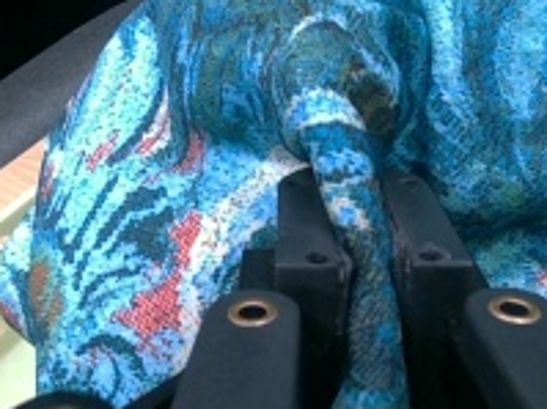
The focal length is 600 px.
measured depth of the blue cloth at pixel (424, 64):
10.4 cm
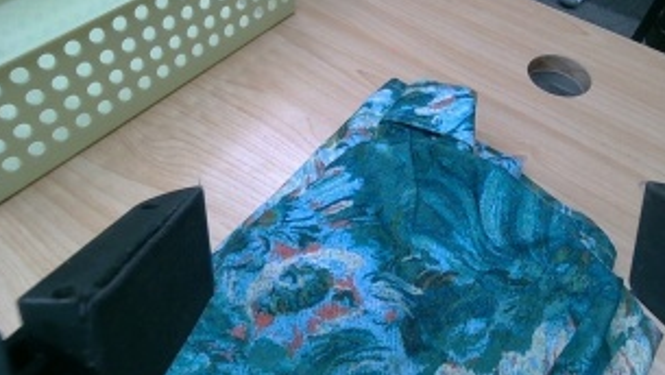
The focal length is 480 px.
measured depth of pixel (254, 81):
35.8 cm
